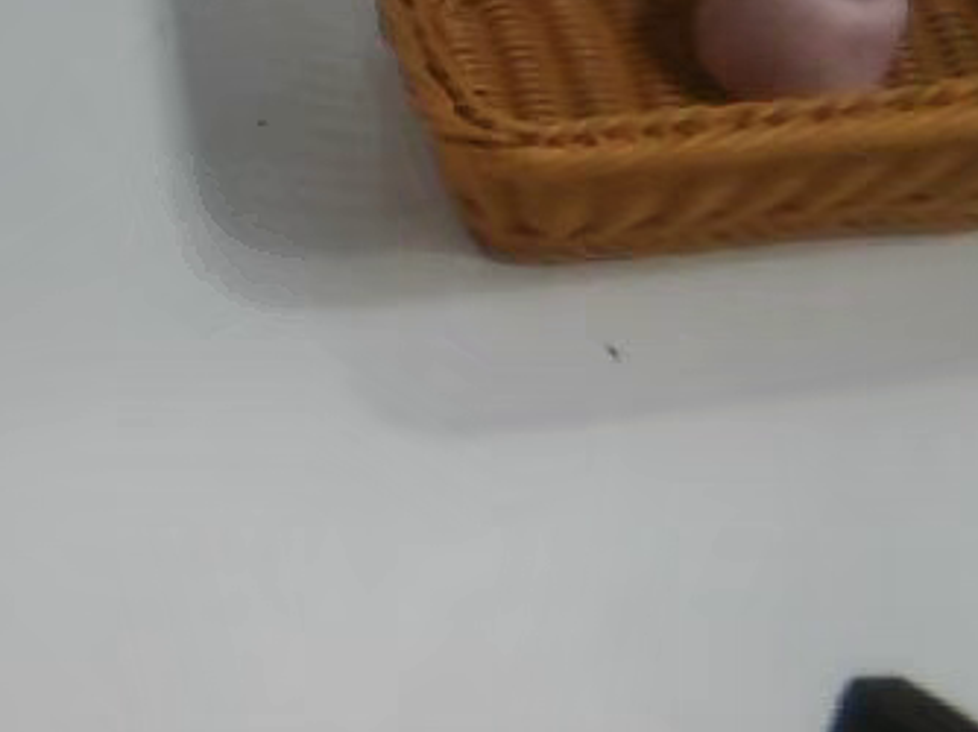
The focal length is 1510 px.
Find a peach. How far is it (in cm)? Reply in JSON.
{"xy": [797, 16], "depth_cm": 44.1}
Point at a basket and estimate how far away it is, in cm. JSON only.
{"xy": [774, 188], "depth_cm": 40.5}
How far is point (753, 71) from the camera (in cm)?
45.5
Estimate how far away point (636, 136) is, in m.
0.368
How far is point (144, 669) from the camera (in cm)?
36.2
